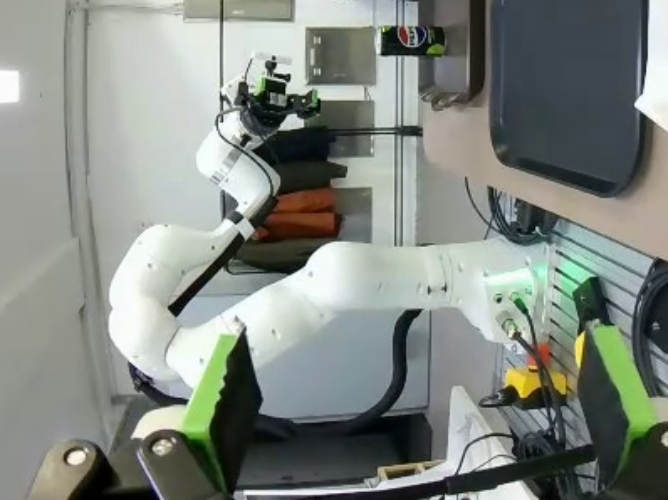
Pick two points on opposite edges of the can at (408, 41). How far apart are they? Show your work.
Physical span ≈ 11.5 cm
Edge pixels: (376, 41), (445, 41)
Span in the image = 445 - 376 = 69 px
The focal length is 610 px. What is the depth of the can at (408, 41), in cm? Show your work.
Depth = focal length · physical span / span in the image = 610 · 11.5 / 69 = 101.7 cm
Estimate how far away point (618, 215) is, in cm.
53.5
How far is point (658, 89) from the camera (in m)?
0.405
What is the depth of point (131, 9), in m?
3.696
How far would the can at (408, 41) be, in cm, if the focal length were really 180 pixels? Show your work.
Depth = focal length · physical span / span in the image = 180 · 11.5 / 69 = 30.0 cm
